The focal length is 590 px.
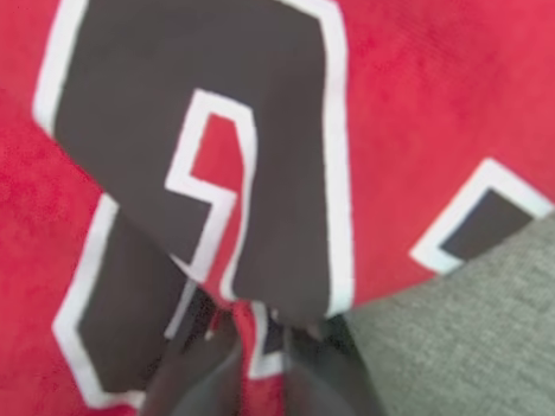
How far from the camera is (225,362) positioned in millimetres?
78

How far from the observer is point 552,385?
0.305ft

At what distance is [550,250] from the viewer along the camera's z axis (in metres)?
0.091

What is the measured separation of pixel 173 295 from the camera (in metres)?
0.092

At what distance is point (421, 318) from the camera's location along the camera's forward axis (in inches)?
3.73
